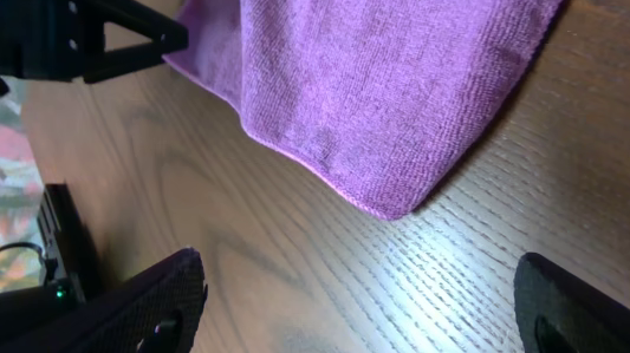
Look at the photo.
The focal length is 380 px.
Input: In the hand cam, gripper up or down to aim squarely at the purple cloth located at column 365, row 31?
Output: up
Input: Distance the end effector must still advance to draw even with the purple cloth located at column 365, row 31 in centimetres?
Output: 13.3
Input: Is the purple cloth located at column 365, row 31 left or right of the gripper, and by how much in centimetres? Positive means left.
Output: -0.4
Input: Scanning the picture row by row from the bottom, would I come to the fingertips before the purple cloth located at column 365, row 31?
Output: yes
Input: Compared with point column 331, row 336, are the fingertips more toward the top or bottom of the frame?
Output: top
